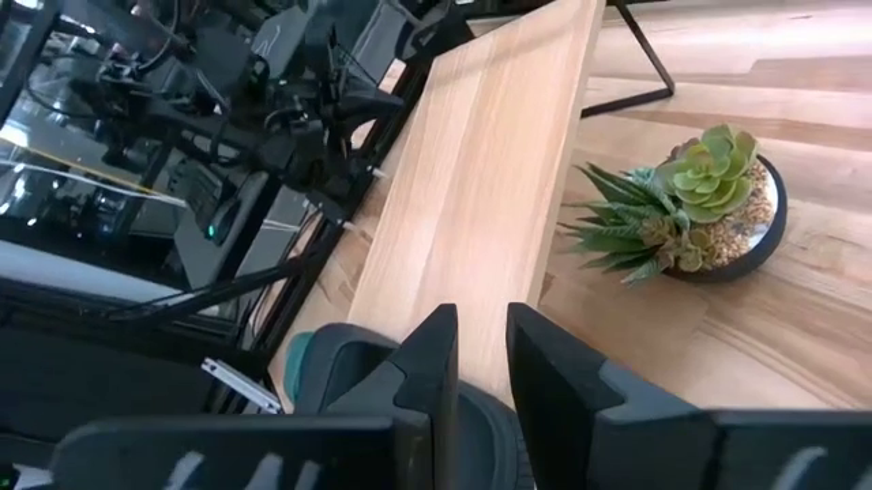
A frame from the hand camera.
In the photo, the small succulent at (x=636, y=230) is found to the right of the gripper.
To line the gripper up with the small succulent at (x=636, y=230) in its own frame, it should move 12 cm right and 4 cm down.
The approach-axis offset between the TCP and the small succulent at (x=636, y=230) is 19 cm.
